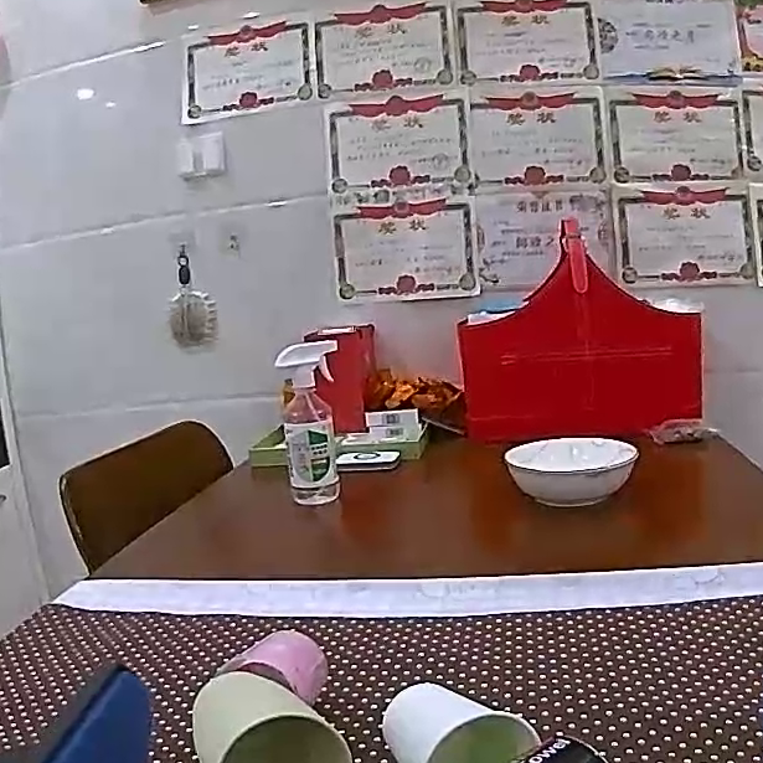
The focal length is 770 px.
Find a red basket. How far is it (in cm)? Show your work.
Location: (582, 359)
Opposite edges: (456, 336), (700, 323)
Size in pixels = sqrt((700 - 456)^2 + (336 - 323)^2) = 244 px
Real size ≈ 42.5 cm
Depth = focal length * real size / size in pixels = 770 * 42.5 / 244 = 134.1 cm
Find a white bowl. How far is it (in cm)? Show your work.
Location: (572, 470)
Opposite edges: (509, 472), (630, 472)
Size in pixels = 630 - 509 = 121 px
Real size ≈ 15.3 cm
Depth = focal length * real size / size in pixels = 770 * 15.3 / 121 = 97.4 cm
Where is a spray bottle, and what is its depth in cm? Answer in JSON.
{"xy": [312, 446], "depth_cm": 103.4}
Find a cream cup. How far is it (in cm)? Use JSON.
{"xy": [272, 756], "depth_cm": 41.8}
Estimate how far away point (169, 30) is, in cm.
138.3
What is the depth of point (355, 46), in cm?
137.6
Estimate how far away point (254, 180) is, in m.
1.46
